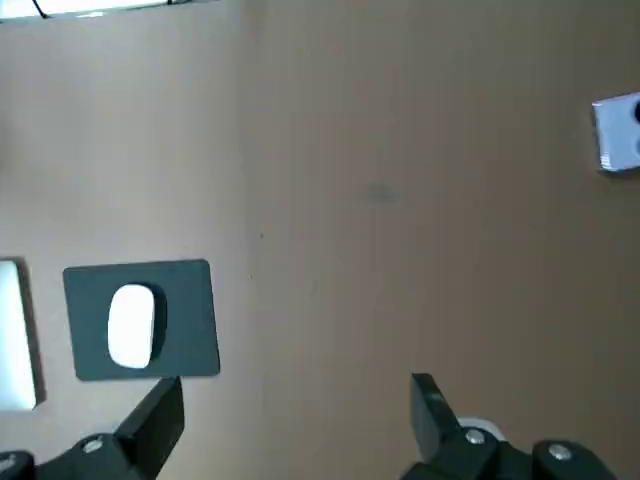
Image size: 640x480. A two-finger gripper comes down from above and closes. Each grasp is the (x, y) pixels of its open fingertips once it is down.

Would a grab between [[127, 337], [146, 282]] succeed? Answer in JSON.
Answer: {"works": false, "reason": "finger_hits_object"}

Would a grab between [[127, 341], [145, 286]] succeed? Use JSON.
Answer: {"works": false, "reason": "finger_hits_object"}

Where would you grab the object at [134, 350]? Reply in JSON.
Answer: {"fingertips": [[106, 316], [166, 328]]}

